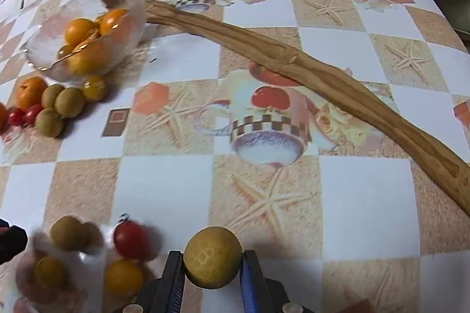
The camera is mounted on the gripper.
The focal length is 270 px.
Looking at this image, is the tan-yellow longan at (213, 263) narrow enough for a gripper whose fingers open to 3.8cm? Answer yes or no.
Yes.
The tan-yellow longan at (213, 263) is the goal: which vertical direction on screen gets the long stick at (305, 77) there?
down
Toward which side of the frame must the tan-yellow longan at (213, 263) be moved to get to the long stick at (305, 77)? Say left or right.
right
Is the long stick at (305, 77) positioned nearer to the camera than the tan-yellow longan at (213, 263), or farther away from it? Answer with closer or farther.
farther
